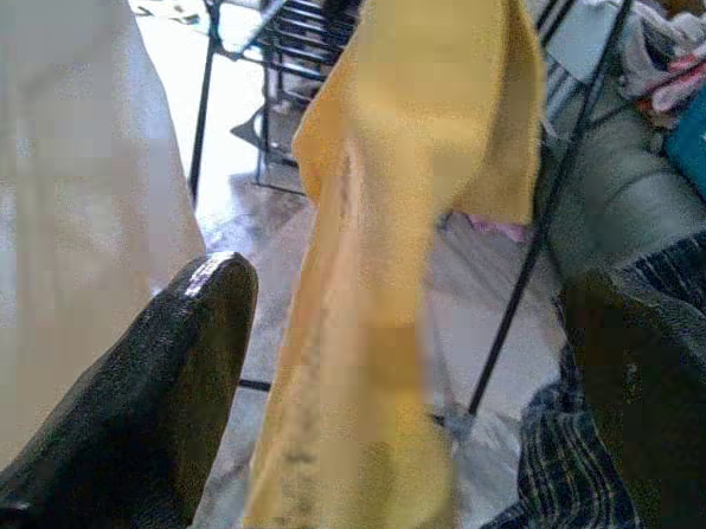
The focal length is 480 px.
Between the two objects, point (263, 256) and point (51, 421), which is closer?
point (51, 421)

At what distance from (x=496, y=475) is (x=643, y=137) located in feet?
2.44

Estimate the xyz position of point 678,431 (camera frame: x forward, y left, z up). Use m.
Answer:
(0.067, -0.046, -0.024)

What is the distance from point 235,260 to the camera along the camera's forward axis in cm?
9.4

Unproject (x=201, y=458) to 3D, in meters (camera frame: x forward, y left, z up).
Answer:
(0.075, 0.024, -0.030)

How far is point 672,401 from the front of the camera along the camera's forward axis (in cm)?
6.8

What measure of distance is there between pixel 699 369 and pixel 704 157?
3.312 ft

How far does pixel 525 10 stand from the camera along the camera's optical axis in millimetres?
130

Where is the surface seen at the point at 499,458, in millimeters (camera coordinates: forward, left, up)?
(893, -274, -364)

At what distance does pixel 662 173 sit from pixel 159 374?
1091mm

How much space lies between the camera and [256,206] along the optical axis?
48.44 inches

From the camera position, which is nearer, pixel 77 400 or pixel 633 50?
pixel 77 400

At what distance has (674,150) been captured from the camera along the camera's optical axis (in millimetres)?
917

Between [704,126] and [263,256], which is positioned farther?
[263,256]

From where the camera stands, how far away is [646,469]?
0.07m

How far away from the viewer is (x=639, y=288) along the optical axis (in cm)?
8.5

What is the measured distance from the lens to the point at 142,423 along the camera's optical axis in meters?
0.06

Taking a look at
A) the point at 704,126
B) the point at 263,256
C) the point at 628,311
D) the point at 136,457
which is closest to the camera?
the point at 136,457

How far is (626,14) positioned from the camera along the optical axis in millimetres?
574

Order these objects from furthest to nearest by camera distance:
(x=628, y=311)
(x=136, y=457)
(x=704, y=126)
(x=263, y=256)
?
(x=263, y=256), (x=704, y=126), (x=628, y=311), (x=136, y=457)
